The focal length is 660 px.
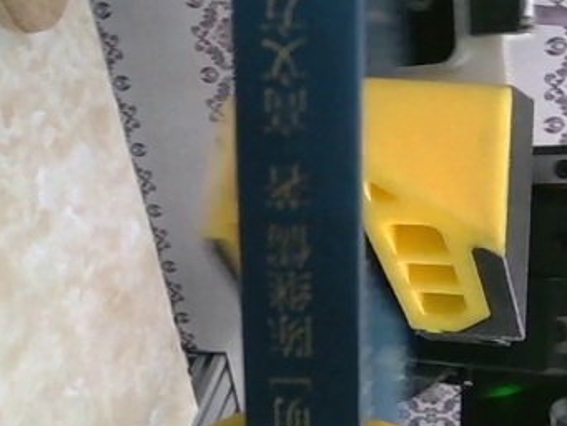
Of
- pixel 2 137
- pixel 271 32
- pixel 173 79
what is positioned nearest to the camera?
pixel 271 32

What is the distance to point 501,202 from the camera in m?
0.12

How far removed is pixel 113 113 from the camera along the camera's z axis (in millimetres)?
473

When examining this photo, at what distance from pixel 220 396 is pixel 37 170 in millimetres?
344

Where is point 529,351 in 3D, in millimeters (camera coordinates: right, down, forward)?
(67, 38, 174)

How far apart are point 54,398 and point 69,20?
235mm

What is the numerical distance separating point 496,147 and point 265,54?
8.8cm

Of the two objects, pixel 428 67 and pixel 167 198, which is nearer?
pixel 428 67

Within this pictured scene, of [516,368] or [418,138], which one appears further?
[516,368]

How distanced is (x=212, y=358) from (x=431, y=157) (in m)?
0.57

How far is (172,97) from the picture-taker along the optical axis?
541mm

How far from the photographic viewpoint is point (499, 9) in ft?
0.63

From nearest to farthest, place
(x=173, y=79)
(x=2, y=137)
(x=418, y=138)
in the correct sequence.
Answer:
1. (x=418, y=138)
2. (x=2, y=137)
3. (x=173, y=79)

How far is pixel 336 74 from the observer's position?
4.9cm

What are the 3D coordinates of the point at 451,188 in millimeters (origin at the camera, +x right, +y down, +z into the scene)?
(31, -5, 122)

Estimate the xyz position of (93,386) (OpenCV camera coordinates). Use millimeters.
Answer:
(-125, 115, 437)

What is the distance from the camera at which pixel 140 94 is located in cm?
54.4

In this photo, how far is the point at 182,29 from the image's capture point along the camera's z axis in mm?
515

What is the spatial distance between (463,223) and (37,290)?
31.8 centimetres

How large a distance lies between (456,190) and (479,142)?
0.01m

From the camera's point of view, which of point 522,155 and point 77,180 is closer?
point 522,155

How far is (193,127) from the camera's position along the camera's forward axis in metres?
0.55

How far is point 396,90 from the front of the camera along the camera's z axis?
123 mm
